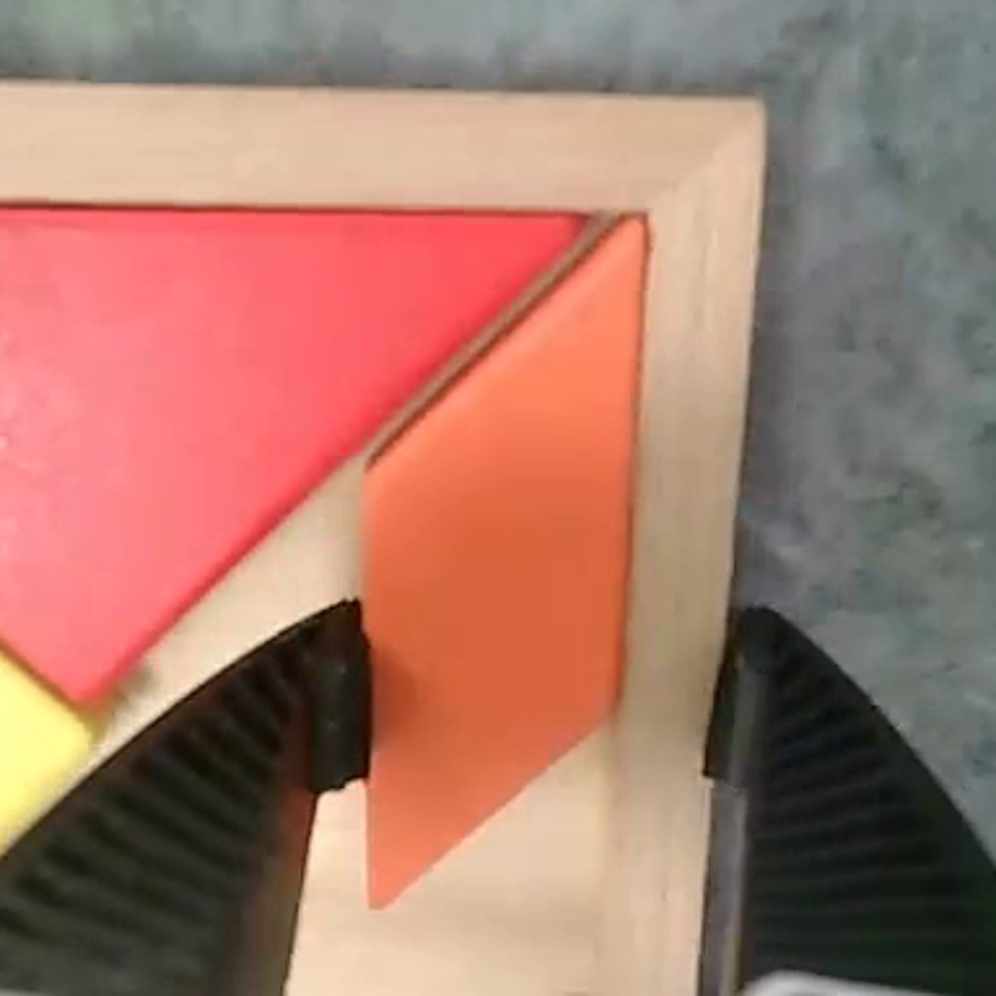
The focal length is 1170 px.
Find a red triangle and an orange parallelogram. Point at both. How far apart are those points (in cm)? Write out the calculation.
Red triangle: at (76, 395), depth ≈ 10.7 cm
Orange parallelogram: at (504, 533), depth ≈ 11.1 cm
Difference across the image ≈ 4.1 cm
Depth difference = 11.1 - 10.7 = 0.4 cm
Total distance = sqrt(difference across the image^2 + depth difference^2) = sqrt(4.1^2 + 0.4^2) = 4.1 cm
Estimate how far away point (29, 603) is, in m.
0.114
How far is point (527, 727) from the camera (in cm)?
11.8
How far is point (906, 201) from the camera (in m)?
0.109
